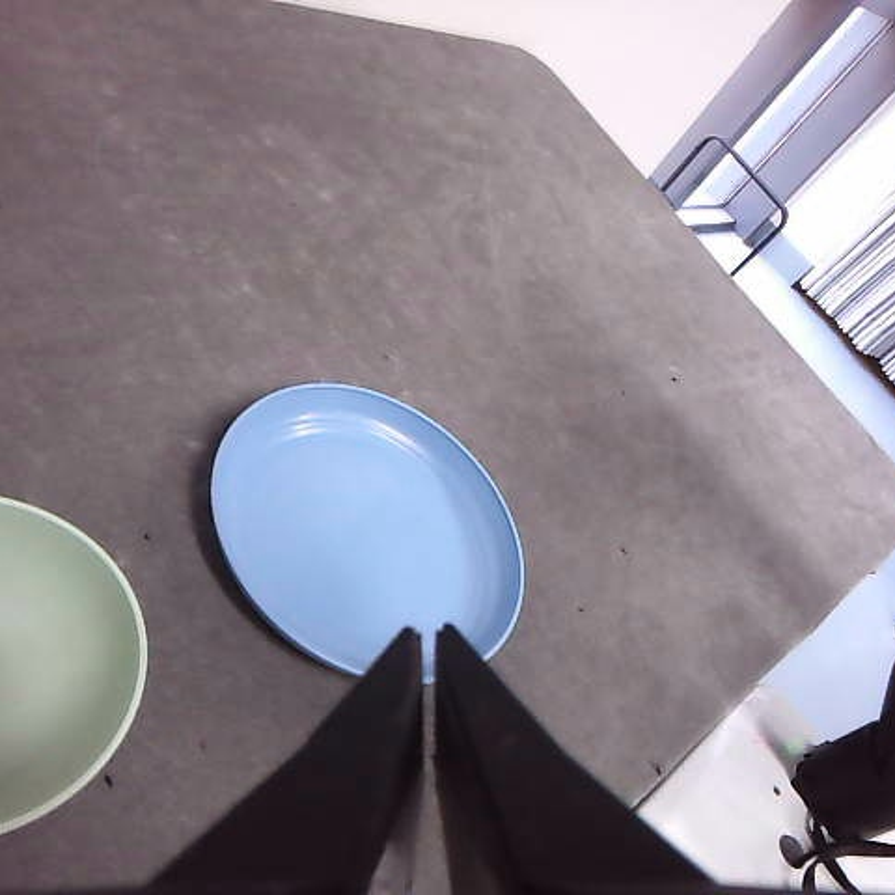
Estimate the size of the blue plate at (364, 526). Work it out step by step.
Real span ≈ 19.7 cm
Edge pixels: (245, 413), (489, 657)
Apparent span = sqrt((489 - 245)^2 + (657 - 413)^2) = 345 px
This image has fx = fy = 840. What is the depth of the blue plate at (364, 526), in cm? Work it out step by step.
Distance from the camera = focal length * real span / apparent span = 840 * 19.7 / 345 = 48.0 cm
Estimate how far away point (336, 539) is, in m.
0.49
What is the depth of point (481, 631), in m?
0.49
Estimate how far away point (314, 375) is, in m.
0.57
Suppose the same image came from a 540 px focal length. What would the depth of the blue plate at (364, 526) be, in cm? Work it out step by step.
Distance from the camera = focal length * real span / apparent span = 540 * 19.7 / 345 = 30.8 cm
